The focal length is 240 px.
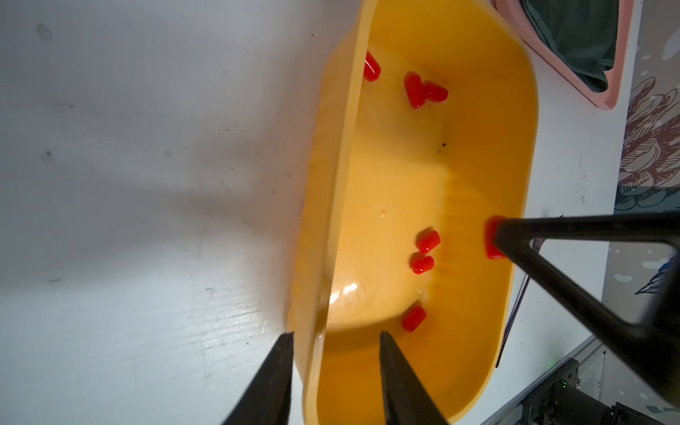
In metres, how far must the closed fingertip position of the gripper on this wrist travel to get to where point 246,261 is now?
0.078

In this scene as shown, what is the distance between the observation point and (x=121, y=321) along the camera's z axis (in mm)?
120

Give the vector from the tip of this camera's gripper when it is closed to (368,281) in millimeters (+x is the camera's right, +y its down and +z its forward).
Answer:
(25, 4, 94)

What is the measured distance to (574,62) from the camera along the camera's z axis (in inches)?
12.92

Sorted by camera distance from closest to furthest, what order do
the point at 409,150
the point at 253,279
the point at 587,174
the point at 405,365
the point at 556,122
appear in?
the point at 405,365
the point at 253,279
the point at 409,150
the point at 556,122
the point at 587,174

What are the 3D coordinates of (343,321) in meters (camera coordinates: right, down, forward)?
(0.005, 0.081, 0.182)

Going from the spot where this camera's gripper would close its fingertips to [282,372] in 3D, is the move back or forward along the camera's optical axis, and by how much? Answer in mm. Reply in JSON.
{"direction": "back", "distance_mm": 20}

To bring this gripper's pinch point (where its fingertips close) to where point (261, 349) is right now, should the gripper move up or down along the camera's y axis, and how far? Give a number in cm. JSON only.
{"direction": "down", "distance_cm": 3.7}

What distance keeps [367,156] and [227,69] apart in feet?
0.333

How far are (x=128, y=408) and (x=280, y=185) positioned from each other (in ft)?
0.449

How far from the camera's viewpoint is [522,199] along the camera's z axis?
0.557 ft

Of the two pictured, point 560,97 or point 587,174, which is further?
point 587,174

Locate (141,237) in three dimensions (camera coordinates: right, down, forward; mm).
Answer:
(-99, 14, 120)

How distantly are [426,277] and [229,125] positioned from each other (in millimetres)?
198

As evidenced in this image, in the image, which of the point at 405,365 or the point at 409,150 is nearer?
the point at 405,365

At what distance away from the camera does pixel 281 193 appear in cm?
15.3

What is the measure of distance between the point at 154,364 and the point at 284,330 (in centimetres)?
7.1

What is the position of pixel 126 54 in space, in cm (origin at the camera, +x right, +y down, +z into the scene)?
(-9.8, -6.8, 11.1)

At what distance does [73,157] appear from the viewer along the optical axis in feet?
0.347

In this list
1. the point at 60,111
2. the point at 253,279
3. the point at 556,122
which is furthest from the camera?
the point at 556,122

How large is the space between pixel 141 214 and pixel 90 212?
0.019 metres

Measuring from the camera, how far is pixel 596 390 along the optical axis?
570 millimetres

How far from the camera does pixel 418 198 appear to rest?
20.6 centimetres

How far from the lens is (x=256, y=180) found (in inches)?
5.70

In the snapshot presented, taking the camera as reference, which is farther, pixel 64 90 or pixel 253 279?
pixel 253 279

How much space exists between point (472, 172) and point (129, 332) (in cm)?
24.8

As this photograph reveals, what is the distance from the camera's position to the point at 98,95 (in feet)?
0.354
